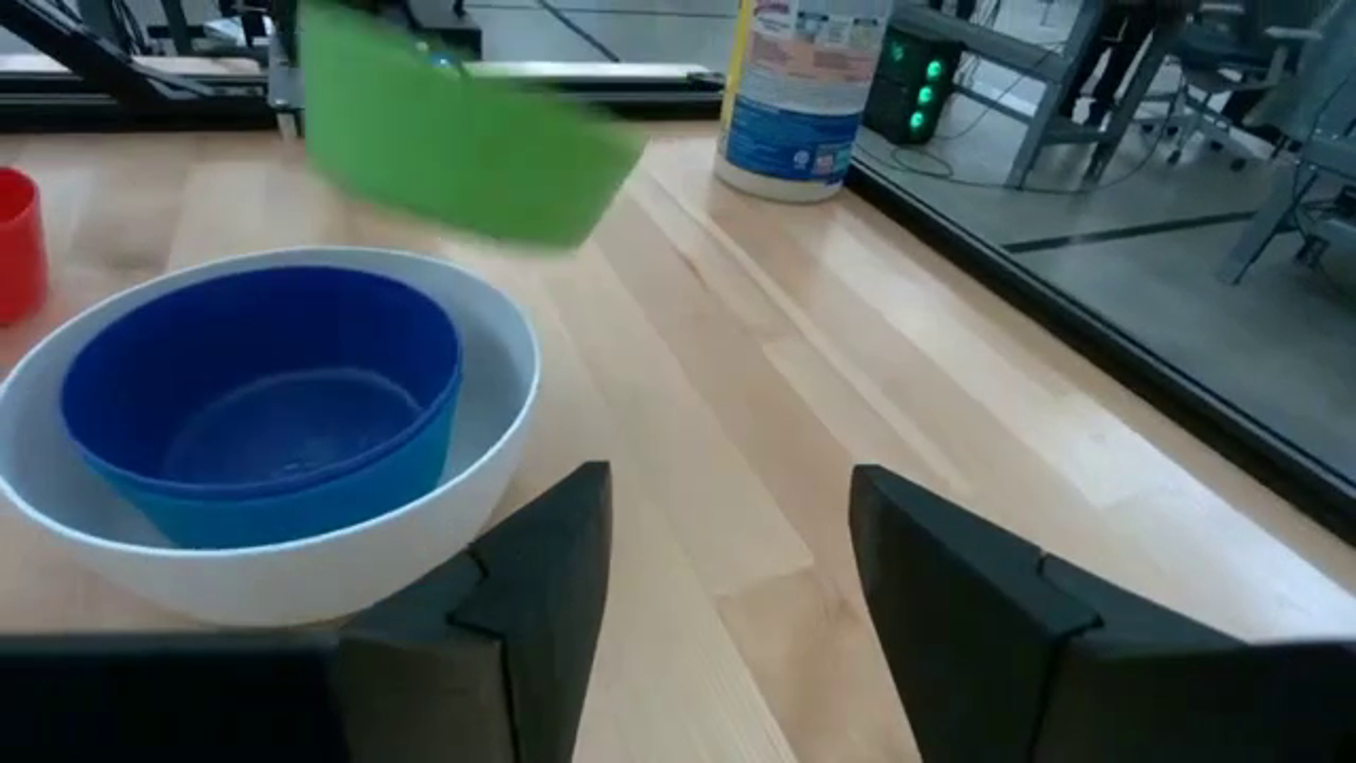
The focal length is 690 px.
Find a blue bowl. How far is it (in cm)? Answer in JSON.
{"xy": [261, 393], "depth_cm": 27.7}
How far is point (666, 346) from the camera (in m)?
0.367
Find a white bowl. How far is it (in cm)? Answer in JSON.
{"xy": [304, 581], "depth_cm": 18.2}
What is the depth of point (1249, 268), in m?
2.792
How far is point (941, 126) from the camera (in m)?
3.672
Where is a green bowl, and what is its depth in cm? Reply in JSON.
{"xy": [469, 149], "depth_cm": 19.4}
